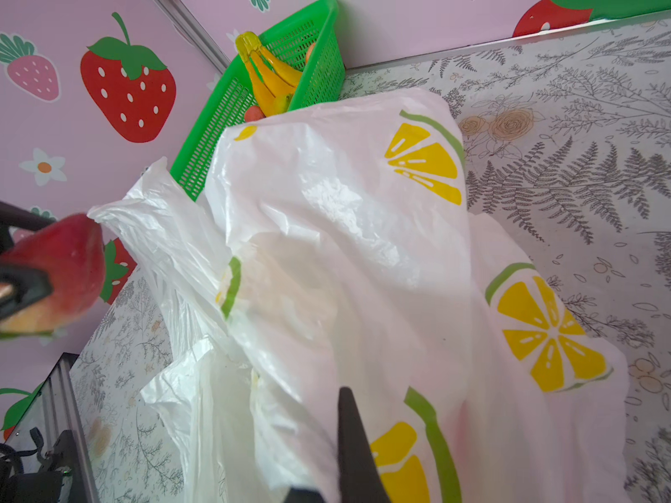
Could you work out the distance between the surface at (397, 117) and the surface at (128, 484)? The segment joining the surface at (397, 117) and the surface at (128, 484) has a length of 19.8 inches.
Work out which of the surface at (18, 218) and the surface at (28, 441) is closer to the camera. Looking at the surface at (18, 218) and the surface at (28, 441), what sits nearer the lens is the surface at (18, 218).
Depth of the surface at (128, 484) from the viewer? Relative to the camera, the surface at (128, 484) sits at a depth of 14.4 inches.
